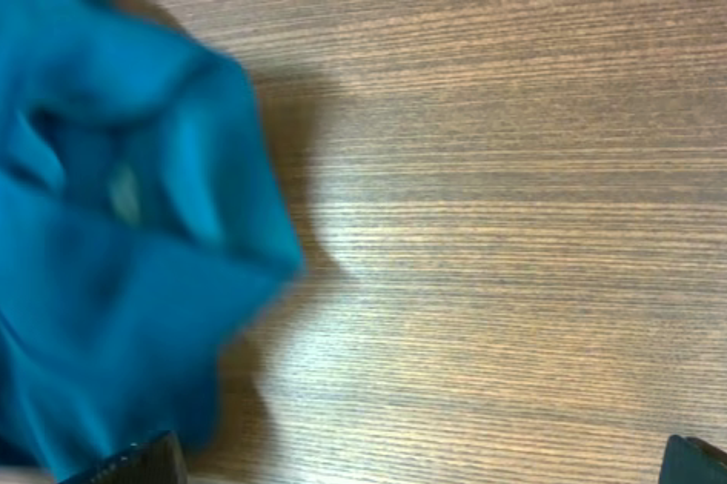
Please say whether the blue cloth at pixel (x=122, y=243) lies to the right of the robot's hand.
nope

Would the hand remain short of the blue cloth following a 400 mm forward move along its axis?
nope

